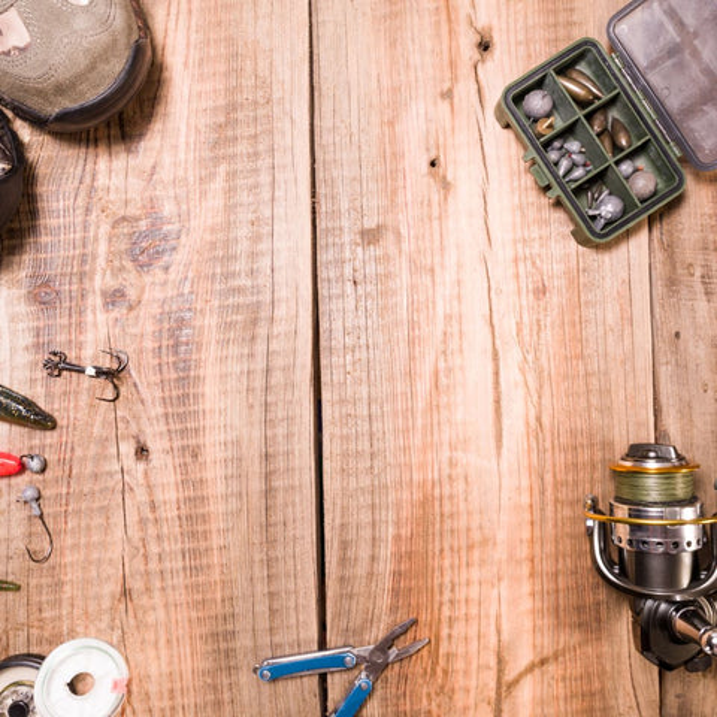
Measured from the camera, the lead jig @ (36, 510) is 57.2 cm away.
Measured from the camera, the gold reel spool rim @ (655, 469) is 54.2 cm away.
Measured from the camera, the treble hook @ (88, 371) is 56.8 cm away.
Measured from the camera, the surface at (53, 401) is 58.0 cm away.
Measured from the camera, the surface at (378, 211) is 58.4 cm away.
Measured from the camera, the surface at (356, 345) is 58.3 cm away.
